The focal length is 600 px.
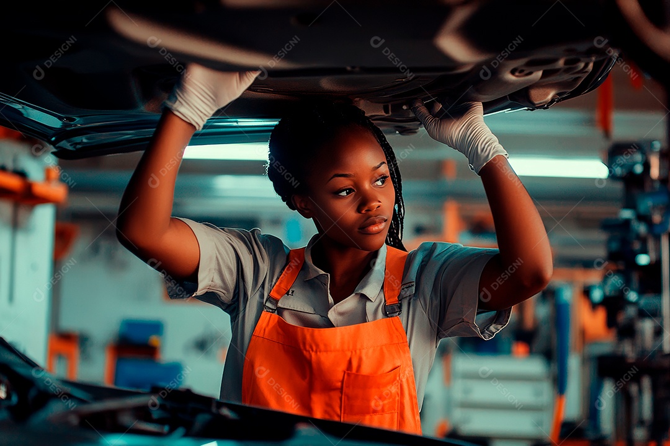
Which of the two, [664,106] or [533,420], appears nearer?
[664,106]

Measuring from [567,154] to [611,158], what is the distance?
1.46 m

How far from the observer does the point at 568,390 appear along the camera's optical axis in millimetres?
7297

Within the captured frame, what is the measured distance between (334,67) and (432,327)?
22.3 inches

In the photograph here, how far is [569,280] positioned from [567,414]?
7.28 feet

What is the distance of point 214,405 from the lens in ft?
2.97

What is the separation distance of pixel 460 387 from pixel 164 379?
2912mm

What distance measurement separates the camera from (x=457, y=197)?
6.33 metres

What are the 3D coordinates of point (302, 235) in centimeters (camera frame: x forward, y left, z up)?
(721, 39, -15)

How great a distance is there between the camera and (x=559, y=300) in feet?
15.7

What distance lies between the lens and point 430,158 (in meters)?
5.22

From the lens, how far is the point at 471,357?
19.3 feet

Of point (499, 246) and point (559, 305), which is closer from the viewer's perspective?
point (499, 246)

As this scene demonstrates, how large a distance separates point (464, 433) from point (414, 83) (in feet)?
16.3

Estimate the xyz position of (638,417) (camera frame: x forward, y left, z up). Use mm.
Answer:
(3340, -1696, -1089)

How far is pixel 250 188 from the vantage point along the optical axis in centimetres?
658

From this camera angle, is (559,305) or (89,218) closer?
(559,305)

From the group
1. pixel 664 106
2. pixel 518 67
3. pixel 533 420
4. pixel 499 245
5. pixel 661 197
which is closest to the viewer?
pixel 518 67

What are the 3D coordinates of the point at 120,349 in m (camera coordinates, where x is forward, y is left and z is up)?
(6.96, 2.50, -1.48)

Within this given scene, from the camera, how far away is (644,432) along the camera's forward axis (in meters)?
3.48

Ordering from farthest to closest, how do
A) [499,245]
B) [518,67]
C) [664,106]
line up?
[664,106] → [499,245] → [518,67]

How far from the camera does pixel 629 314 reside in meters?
3.53

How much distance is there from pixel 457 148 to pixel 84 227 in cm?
898
